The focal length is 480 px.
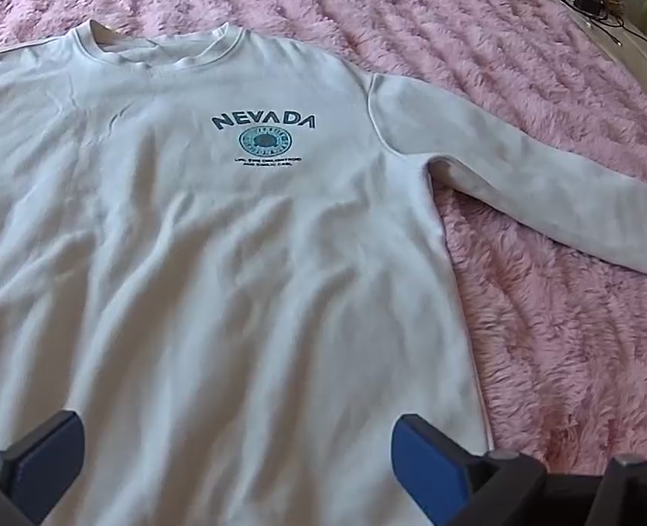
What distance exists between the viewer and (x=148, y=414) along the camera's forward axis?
20.4cm

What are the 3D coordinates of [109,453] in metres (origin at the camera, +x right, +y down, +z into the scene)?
(-0.092, 0.084, 0.189)

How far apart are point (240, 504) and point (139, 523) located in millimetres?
44

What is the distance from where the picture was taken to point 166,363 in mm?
220

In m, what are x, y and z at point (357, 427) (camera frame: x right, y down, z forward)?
(0.017, 0.077, 0.224)

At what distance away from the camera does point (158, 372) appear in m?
0.22

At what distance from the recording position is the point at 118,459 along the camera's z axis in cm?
18.8

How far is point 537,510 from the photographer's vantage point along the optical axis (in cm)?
8.0

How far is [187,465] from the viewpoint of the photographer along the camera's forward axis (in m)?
0.20

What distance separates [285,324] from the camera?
244 millimetres

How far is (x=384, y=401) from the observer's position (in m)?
0.23

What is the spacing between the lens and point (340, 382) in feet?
0.77

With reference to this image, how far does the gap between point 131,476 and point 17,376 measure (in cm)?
7.5

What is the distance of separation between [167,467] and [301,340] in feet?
0.29

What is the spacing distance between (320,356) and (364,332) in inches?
1.08

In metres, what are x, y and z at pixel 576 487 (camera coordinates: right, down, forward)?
(0.052, 0.043, 0.081)

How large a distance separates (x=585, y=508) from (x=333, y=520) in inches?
5.61

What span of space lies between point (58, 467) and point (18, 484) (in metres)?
0.02
